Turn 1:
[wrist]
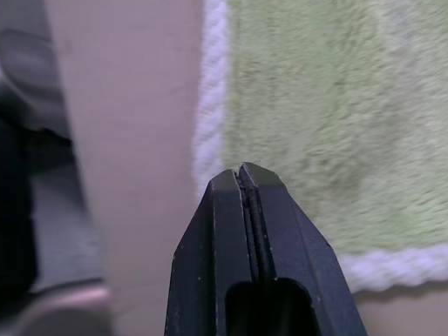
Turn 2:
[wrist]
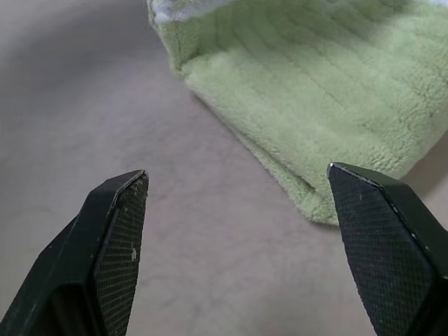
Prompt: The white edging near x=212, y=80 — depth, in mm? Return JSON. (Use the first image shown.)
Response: {"value_mm": 115}

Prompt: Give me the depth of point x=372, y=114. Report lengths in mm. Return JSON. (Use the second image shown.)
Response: {"value_mm": 166}

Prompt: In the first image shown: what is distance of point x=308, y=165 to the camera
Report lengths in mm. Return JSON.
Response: {"value_mm": 96}

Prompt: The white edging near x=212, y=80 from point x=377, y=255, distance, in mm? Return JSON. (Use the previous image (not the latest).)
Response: {"value_mm": 72}

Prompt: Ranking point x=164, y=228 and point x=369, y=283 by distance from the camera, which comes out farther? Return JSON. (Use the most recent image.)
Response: {"value": "point x=164, y=228"}

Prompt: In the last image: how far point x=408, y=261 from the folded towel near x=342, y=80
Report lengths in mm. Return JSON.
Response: {"value_mm": 137}

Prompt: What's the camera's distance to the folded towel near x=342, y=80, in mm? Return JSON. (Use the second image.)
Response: {"value_mm": 184}

